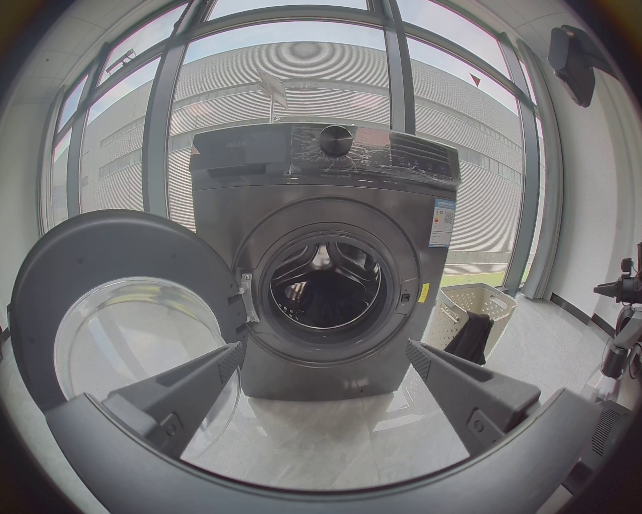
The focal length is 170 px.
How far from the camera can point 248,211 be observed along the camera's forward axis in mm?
321

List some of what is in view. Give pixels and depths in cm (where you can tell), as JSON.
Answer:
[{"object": "grey washing machine", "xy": [321, 195], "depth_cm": 31.9}, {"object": "drum", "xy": [327, 294], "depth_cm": 59.2}, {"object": "black garment", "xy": [474, 336]}, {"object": "cream laundry basket", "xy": [495, 298]}]

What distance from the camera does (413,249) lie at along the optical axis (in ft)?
1.197

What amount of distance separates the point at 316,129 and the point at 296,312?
0.501m

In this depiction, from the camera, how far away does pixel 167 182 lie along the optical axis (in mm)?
864

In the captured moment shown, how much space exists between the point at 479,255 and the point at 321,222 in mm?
1496

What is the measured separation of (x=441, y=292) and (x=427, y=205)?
0.503m

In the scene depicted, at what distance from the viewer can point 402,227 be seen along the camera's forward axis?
0.346 meters

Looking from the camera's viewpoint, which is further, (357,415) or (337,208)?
(357,415)

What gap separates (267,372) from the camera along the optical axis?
18.29 inches

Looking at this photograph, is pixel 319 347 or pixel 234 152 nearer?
pixel 234 152

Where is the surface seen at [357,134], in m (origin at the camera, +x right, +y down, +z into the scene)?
(0.071, -0.235, 0.286)

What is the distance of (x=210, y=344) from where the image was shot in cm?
22.6

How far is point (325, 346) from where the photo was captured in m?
0.445

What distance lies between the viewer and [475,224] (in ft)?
3.356

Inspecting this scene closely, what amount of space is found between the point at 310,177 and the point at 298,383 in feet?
1.929

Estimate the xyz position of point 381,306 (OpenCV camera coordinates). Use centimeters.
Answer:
(15.8, 12.8, 43.0)

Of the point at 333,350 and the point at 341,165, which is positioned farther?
the point at 333,350
